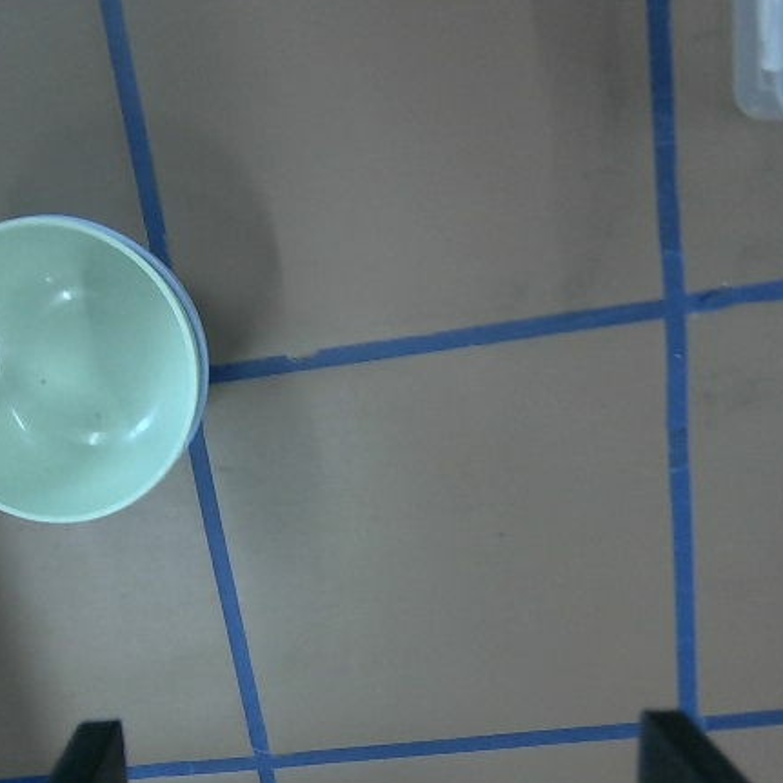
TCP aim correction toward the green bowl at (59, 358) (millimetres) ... left 145; up 64
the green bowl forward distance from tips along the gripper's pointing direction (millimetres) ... 284
